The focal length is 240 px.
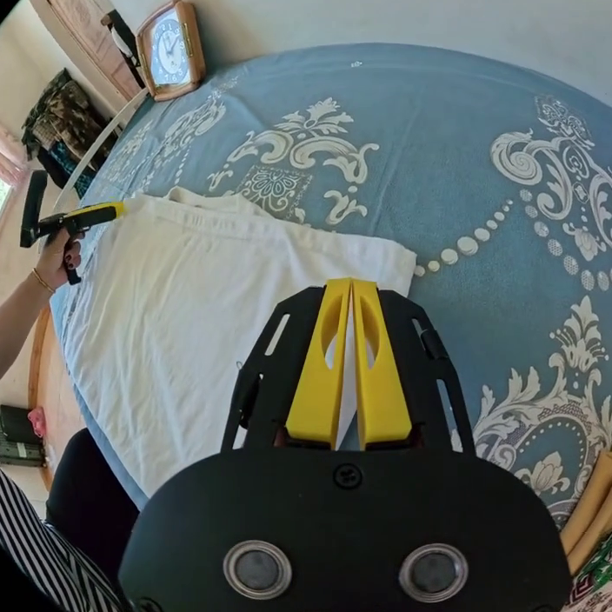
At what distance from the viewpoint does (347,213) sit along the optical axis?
26.7 cm

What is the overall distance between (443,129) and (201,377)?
453mm

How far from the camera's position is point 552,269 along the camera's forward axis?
0.16 m

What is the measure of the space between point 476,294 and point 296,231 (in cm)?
20.4

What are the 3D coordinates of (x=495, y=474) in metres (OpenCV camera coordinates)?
(0.043, 0.042, 0.039)

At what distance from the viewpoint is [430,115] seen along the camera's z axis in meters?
0.26

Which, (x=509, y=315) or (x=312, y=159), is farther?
(x=312, y=159)

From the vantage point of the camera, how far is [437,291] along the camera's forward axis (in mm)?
207

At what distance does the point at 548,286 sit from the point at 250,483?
28.1 cm

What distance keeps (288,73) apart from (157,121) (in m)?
0.56

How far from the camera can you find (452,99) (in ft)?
0.83

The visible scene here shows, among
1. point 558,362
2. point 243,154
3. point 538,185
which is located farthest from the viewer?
point 243,154

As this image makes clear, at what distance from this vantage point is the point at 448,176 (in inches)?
9.07

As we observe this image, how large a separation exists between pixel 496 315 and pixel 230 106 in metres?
0.68

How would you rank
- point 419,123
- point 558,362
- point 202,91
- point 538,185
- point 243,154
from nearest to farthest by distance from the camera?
point 558,362, point 538,185, point 419,123, point 243,154, point 202,91

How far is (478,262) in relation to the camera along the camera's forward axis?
0.644ft

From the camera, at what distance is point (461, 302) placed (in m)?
0.20

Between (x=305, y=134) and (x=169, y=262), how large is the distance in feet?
0.96

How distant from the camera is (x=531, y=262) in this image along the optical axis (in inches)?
6.80

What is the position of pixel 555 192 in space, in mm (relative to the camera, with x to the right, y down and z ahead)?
(297, -136, 170)

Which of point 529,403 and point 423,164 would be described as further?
point 423,164

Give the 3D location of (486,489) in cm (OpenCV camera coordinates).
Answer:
(3.9, 4.4, 3.6)

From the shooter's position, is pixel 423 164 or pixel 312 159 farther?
pixel 312 159
